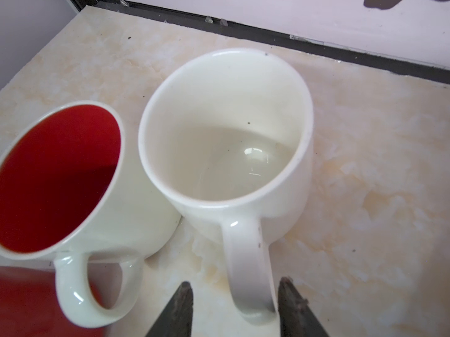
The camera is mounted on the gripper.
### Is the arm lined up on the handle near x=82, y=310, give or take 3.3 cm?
No.

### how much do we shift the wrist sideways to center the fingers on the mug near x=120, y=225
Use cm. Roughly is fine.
Left by 6 cm.

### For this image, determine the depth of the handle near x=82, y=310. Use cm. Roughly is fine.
10 cm.

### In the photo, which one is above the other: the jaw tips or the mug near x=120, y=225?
The mug near x=120, y=225.

